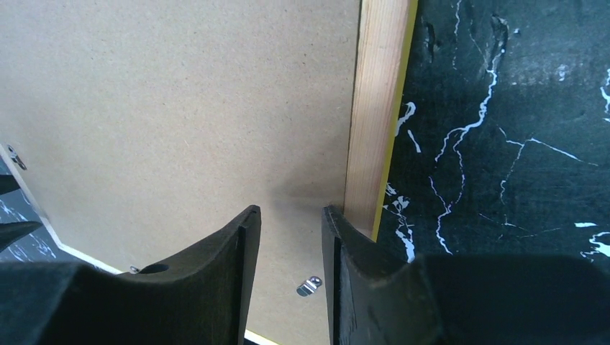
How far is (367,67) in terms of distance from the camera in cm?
11.6

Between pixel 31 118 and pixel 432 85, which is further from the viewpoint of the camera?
pixel 31 118

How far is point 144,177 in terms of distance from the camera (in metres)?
0.207

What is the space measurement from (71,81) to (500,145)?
0.234 meters

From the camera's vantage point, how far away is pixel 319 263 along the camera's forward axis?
0.591 ft

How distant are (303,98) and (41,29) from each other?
165mm

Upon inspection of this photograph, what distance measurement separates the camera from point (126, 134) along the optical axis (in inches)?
7.55

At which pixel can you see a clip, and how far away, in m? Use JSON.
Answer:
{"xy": [310, 286], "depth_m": 0.193}

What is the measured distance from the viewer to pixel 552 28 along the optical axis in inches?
3.86

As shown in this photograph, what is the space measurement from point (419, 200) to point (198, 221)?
0.456ft

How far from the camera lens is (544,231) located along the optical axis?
13.1cm

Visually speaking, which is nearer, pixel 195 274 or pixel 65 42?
pixel 195 274

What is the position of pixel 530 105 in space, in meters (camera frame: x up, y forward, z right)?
(0.025, 0.111, 0.081)

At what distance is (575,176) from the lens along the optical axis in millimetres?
116

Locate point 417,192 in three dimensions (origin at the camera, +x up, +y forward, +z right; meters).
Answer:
(-0.008, 0.147, 0.053)

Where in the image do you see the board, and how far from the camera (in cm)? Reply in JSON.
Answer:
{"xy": [180, 108], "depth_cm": 16.3}

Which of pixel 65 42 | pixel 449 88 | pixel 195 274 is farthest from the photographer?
pixel 65 42

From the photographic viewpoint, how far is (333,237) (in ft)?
0.333

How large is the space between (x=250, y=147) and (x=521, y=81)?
0.381 feet
